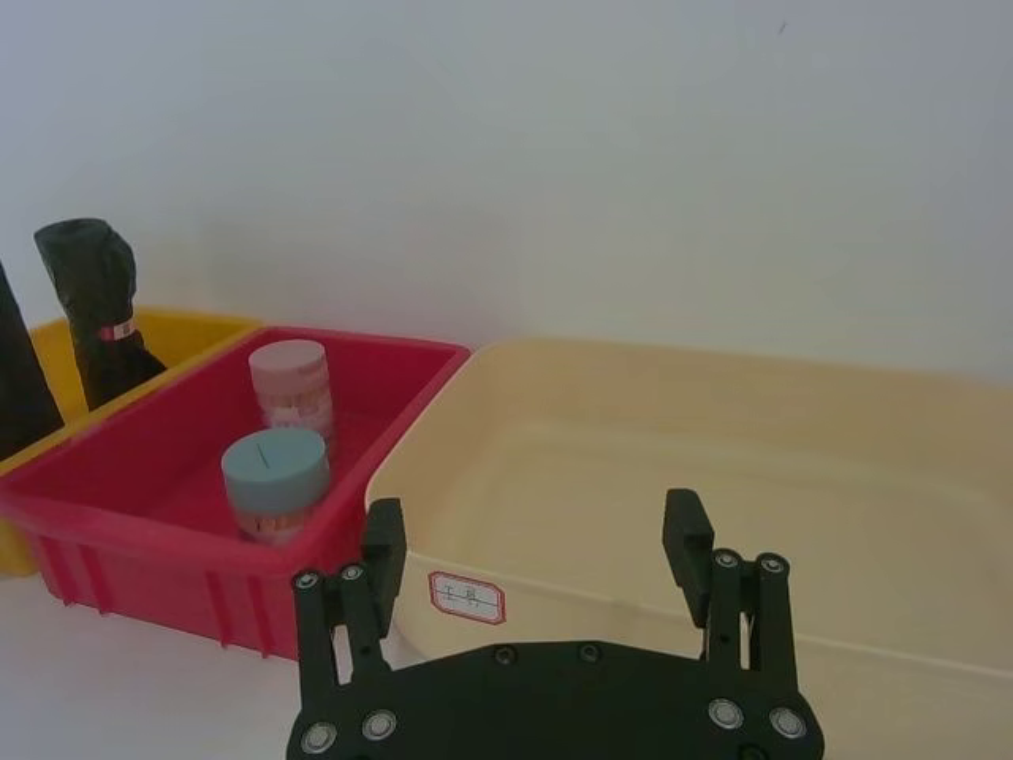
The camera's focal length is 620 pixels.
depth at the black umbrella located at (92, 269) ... 406mm
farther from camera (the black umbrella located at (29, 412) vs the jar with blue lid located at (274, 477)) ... the black umbrella
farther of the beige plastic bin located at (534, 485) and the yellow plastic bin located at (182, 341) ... the yellow plastic bin
